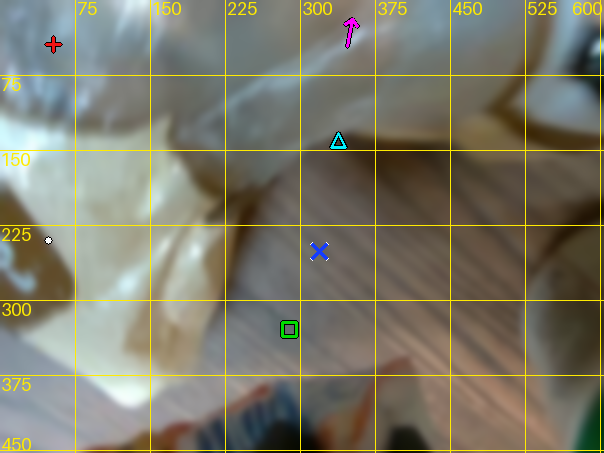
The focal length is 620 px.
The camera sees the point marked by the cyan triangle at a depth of 17.4 centimeters.
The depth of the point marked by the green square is 19.8 centimeters.
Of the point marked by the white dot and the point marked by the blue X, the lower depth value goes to the point marked by the white dot.
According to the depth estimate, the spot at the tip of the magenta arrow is 12.3 centimeters from the camera.
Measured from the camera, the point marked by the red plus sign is 13.7 centimeters away.
